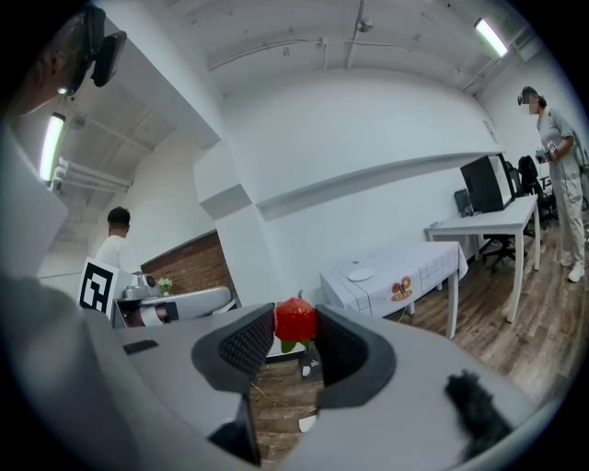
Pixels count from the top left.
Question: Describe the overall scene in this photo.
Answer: A dark gripper holds a small red object in a white-walled room with a wood-look floor. Tables stand along the wall, one covered with a light checked cloth. People are visible toward the left and right sides of the view.

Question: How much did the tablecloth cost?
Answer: The photo can't tell that.

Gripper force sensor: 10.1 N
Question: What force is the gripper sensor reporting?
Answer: 10.1 N

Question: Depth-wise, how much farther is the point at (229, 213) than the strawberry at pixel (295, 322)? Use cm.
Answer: Looks like 102.3 cm.

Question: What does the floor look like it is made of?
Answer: It looks like wood or wood-effect planks.

